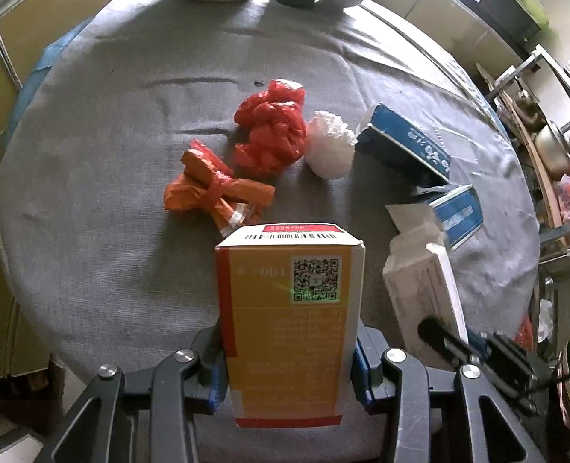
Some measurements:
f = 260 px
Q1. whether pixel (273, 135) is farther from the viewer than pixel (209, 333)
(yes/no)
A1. yes

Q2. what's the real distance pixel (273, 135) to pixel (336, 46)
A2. about 0.24 meters

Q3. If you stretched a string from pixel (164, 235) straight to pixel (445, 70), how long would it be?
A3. about 0.59 meters

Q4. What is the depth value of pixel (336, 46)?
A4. about 0.30 meters

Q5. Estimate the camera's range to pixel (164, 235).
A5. about 0.17 meters

